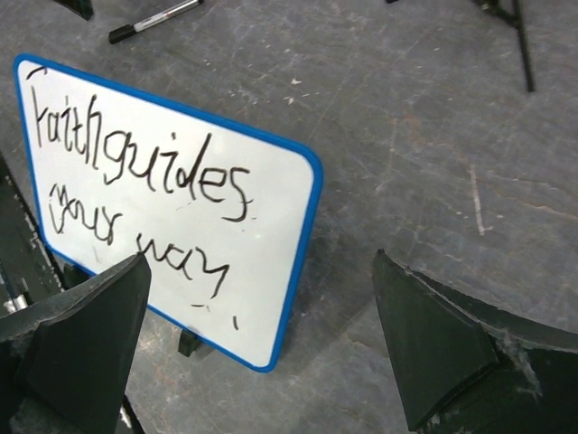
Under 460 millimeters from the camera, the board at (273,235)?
Yes.
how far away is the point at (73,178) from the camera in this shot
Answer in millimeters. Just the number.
354
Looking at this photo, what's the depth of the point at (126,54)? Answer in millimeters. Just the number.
515
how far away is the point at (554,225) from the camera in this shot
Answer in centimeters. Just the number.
35.6
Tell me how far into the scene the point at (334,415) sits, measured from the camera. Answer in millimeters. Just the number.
344
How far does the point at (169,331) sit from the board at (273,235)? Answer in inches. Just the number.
7.6
